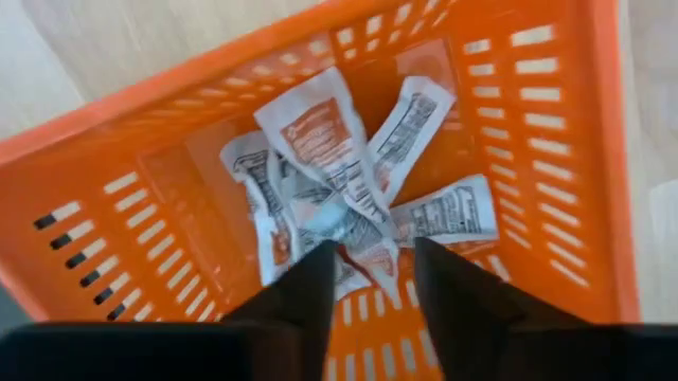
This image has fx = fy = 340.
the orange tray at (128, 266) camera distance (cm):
11.9
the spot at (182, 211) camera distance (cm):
14.1
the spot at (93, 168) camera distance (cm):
11.2
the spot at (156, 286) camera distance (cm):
12.8
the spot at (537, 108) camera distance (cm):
9.2
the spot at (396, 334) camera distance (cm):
12.5
